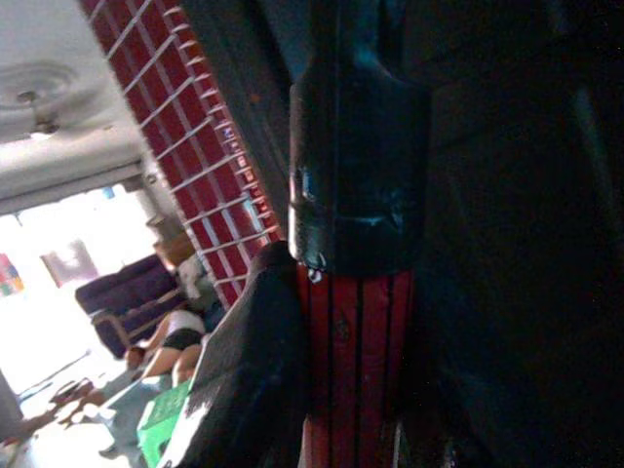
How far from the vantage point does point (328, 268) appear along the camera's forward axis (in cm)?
6.3

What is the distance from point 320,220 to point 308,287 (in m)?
0.01

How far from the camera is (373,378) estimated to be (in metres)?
0.07

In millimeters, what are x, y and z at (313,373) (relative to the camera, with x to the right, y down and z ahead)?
(0, 25, 70)

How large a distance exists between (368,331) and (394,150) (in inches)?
1.17

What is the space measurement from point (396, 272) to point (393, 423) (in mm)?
32

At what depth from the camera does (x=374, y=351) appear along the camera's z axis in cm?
6.7

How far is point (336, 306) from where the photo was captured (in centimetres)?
6.5

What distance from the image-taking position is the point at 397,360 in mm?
69

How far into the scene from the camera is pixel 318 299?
6.6cm

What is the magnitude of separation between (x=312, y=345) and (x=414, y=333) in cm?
1.7

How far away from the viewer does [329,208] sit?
6.0 cm

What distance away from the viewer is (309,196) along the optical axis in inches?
2.41

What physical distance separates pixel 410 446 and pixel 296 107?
0.06 meters

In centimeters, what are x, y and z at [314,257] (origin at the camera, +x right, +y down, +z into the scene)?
(0.0, 0.4, 6.4)

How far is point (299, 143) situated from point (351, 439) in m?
0.06

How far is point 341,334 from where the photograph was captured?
0.07m

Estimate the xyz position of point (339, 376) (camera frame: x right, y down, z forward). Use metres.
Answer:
(0.004, 0.025, 0.069)
